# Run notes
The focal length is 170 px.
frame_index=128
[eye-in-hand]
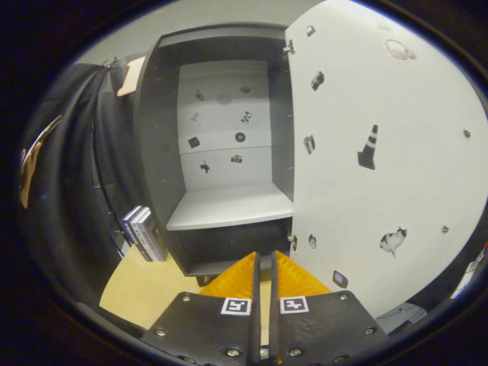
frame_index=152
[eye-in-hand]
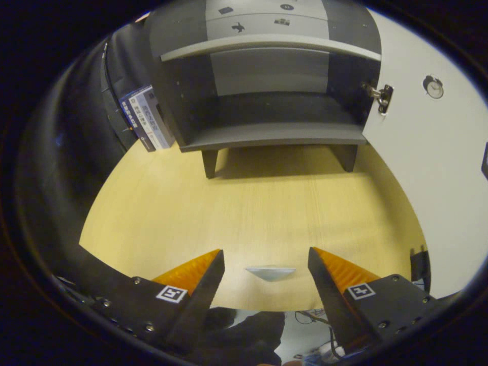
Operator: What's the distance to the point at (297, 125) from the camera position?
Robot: Close to 27.7cm.
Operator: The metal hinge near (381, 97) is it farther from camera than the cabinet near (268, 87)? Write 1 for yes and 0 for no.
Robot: 0
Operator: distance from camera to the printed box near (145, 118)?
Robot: Close to 39.9cm.
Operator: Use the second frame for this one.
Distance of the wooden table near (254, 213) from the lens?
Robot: I'd say 29.5cm.
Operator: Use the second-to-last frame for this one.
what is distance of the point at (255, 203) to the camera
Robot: Looks like 47.7cm.
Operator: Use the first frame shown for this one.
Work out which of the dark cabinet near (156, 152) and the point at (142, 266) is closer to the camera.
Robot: The dark cabinet near (156, 152) is closer.
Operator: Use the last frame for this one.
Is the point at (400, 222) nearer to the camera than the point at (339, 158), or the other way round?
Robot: The closer one is the point at (400, 222).
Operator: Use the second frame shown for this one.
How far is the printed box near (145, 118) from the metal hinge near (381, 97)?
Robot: approx 55.6cm
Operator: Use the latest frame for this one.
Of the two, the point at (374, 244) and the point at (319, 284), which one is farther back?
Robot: My answer is the point at (374, 244).
